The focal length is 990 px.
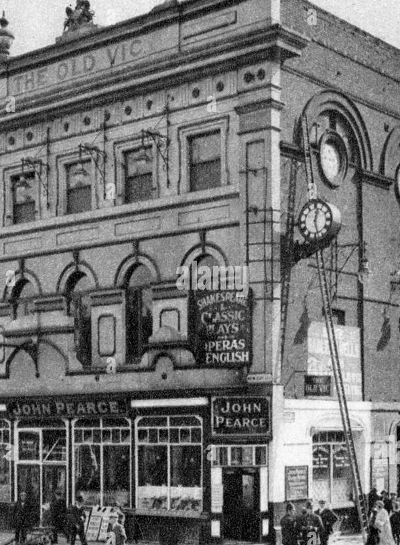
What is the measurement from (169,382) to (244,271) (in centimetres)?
370

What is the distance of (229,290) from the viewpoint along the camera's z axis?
26165 millimetres

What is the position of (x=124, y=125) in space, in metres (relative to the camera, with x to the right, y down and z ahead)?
(-2.22, -4.34, 29.50)

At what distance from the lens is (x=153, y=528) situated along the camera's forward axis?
27.0 meters

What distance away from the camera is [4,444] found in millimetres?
31625

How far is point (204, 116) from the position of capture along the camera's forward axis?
2756cm

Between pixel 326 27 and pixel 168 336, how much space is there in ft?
32.9

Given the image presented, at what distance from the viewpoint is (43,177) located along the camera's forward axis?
1242 inches

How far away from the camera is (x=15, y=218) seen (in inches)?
1285

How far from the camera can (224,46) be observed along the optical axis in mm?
26824

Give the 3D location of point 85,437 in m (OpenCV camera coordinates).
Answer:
(-3.41, 4.90, 29.27)

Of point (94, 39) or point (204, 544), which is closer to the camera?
point (204, 544)

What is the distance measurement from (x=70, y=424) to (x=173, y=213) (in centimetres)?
720

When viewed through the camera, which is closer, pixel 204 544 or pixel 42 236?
pixel 204 544

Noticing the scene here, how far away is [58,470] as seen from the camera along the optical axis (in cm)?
2999

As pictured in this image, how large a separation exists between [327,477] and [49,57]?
15.5 m

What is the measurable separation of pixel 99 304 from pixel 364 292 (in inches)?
313

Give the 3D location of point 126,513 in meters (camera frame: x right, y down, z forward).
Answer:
(-2.08, 6.81, 27.71)

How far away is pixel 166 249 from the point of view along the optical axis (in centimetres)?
2809

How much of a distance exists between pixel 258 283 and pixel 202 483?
5.52 metres

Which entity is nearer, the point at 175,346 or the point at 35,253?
the point at 175,346
